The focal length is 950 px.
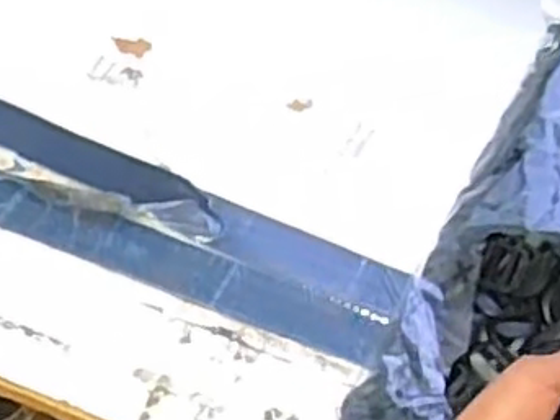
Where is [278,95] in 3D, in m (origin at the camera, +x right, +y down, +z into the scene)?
(0.000, -0.080, 0.684)

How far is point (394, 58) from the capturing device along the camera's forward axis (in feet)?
2.43

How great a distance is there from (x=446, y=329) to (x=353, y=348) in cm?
5.8

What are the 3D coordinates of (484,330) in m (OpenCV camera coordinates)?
(0.124, 0.074, 0.569)

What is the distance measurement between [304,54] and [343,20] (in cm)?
7.5

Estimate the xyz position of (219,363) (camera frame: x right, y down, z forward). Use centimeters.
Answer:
(-3.6, 9.2, 57.0)

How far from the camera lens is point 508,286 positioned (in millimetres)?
567

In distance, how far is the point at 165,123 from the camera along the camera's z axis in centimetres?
67.2

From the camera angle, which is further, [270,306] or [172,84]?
[172,84]

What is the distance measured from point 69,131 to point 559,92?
332 mm

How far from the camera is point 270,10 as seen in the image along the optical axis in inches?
30.32

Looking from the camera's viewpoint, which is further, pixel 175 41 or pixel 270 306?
pixel 175 41

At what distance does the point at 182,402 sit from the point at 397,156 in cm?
22.4

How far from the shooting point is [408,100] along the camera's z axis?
0.69 m

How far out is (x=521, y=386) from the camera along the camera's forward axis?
419 millimetres

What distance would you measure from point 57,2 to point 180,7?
0.306ft

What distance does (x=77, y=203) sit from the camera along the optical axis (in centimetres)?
63.1

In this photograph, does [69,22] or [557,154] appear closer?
[557,154]

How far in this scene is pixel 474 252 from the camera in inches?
22.13

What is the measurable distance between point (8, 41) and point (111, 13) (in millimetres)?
76

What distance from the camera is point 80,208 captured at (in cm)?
62.9
